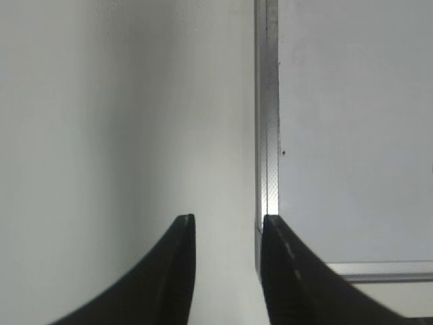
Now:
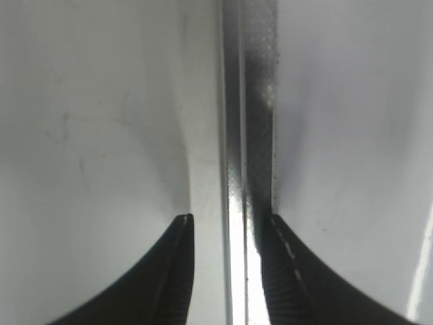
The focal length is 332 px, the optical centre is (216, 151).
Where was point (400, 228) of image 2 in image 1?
[326, 23]
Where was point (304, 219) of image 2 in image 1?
[284, 16]
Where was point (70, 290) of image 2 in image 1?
[179, 53]
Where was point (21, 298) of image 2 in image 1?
[155, 57]
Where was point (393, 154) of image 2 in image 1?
out of view
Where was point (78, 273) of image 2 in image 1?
[184, 44]
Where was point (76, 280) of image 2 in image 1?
[182, 47]
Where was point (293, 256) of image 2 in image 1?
on the gripper
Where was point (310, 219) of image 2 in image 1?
[287, 16]
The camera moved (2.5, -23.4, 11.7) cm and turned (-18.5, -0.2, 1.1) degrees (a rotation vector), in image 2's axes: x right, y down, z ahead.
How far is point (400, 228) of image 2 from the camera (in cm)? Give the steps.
Match in image 1: (326, 23)
Lens distortion: small
With the camera's turn undone = (326, 23) rotated by (18.5, 0.2, -1.1) degrees = (347, -127)
Parallax in y = -127 - 228 = -355 px
Pixels from centre = -127 - 151 = -278 px
Depth = (focal length * move down - pixels from centre * move ahead) / parallax = (332 * (-23.4) - (-278) * 11.7) / (-355) = (-7768.8 - (-3252.6)) / (-355) = -4516.2 / (-355) = 12.7 cm
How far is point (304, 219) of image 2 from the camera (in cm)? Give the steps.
Match in image 1: (284, 16)
Lens distortion: small
With the camera's turn undone = (284, 16) rotated by (18.5, 0.2, -1.1) degrees = (296, -136)
Parallax in y = -136 - 219 = -355 px
Pixels from centre = -136 - 151 = -287 px
Depth = (focal length * move down - pixels from centre * move ahead) / parallax = (332 * (-23.4) - (-287) * 11.7) / (-355) = (-7768.8 - (-3357.9)) / (-355) = -4410.9 / (-355) = 12.4 cm
